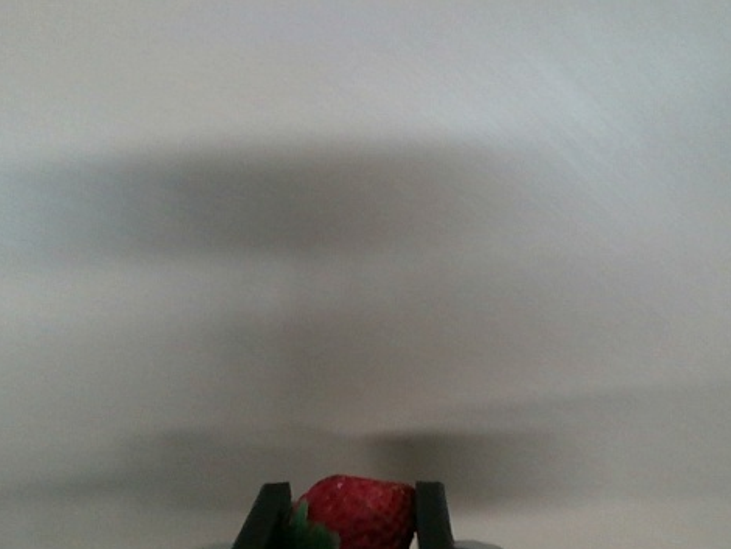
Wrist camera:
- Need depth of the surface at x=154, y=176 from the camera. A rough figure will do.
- I'd say 18 cm.
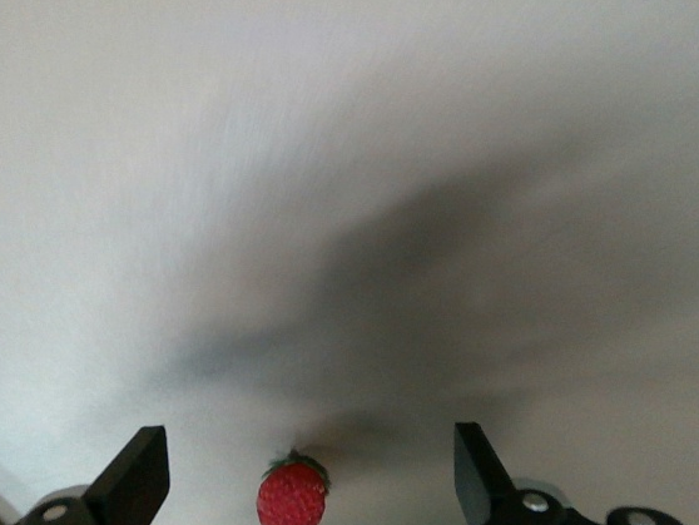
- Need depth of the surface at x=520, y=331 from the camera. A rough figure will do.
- I'd say 15 cm.
